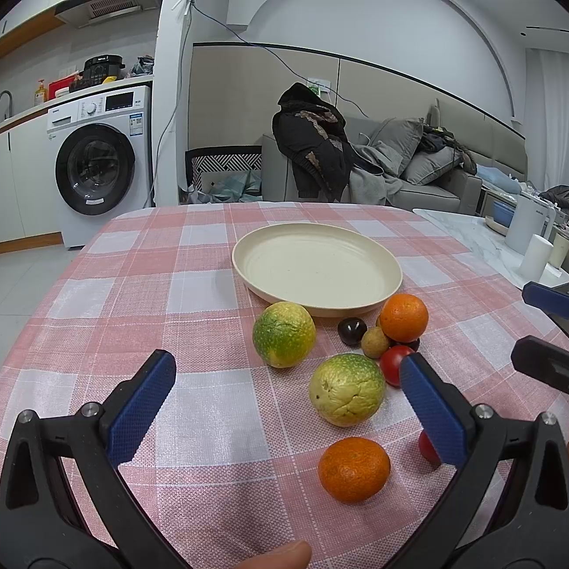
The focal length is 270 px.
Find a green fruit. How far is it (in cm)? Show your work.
Location: (283, 332)
Edge pixels: (261, 357), (306, 312)
Size in the image = sqrt((306 - 261)**2 + (357 - 312)**2) = 64 px
Physical size ~ 4.6 cm
Depth = focal length * physical size / size in the image = 270 * 4.6 / 64 = 19.4 cm
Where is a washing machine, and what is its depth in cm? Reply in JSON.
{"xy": [98, 135], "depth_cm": 92.1}
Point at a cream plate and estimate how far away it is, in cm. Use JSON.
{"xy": [334, 271], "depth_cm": 32.8}
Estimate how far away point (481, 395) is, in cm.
17.2
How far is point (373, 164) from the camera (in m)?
1.251
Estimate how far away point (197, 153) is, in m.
1.602
